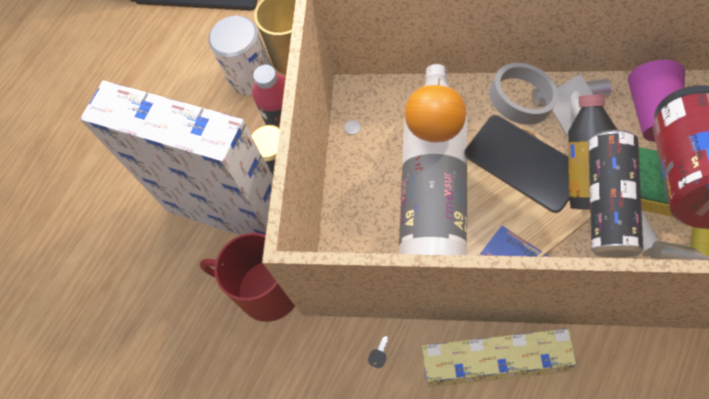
Which is nearer to us in this shot, the jar at x=705, y=159 or the mug at x=249, y=278? Answer: The jar
Estimate, in the real 3D scene, the distance from the coin at x=352, y=127 to the surface at x=352, y=155. (in m) Answer: ~0.046 m
Hey, which is nearer the camera, the can at x=615, y=195 or the coin at x=352, y=127? Answer: The can
Tell me the distance from the camera to the surface at x=211, y=388. (in m) Answer: ~0.895 m
the depth at the surface at x=484, y=34, in m? Answer: ~0.955 m
Camera-to-surface at x=352, y=155 range, in m? Answer: ~1.009 m
